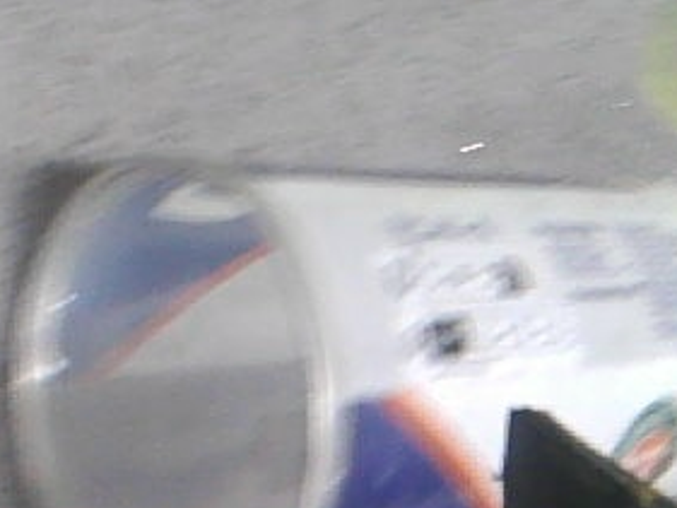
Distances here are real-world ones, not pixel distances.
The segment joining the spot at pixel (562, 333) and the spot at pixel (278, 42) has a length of 0.112 meters.
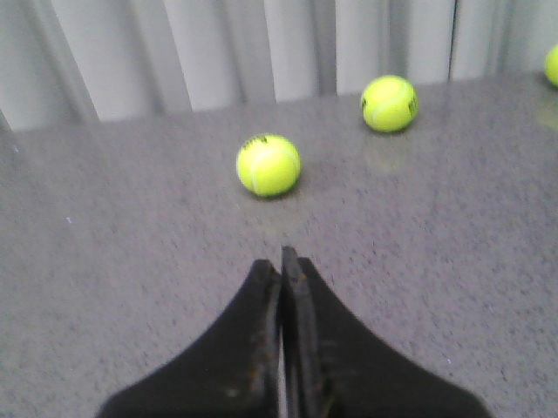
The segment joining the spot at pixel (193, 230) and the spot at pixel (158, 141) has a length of 0.217 meters.
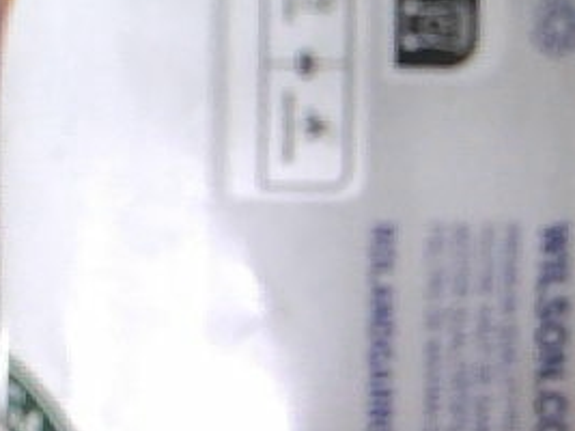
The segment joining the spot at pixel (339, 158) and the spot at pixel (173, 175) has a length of 0.011 meters.
